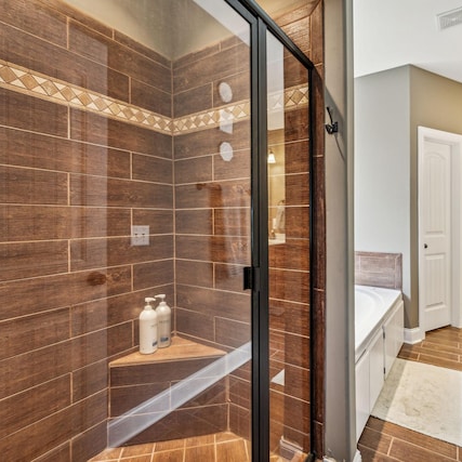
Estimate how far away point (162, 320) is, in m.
1.623
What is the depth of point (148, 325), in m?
1.602
